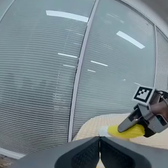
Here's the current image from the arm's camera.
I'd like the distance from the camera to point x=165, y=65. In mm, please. approximately 984 mm
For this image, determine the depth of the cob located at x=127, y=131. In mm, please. approximately 213 mm
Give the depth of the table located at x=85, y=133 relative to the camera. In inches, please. approximately 11.5 in
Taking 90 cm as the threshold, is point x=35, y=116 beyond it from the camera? no
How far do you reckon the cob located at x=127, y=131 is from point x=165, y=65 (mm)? approximately 1582 mm
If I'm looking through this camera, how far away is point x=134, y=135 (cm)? approximately 20.0 cm
